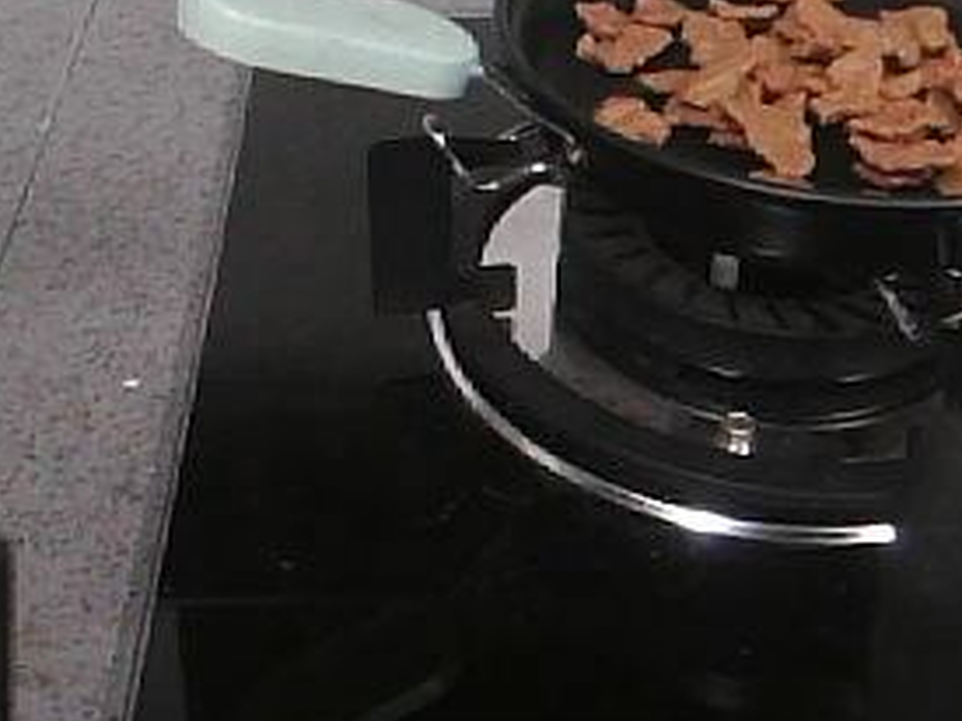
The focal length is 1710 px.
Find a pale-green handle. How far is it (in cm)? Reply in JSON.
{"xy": [260, 19], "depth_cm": 33.7}
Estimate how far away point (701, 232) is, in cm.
35.2
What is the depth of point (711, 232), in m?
0.35
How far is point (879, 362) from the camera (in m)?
0.39
